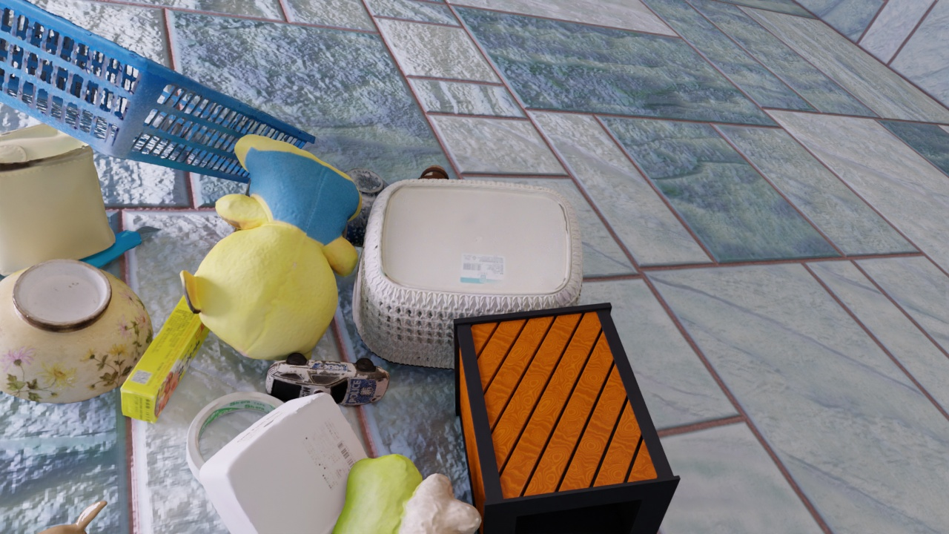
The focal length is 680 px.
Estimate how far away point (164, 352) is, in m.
0.61
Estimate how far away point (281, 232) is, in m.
0.60
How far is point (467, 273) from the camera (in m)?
0.63
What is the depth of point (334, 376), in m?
0.61
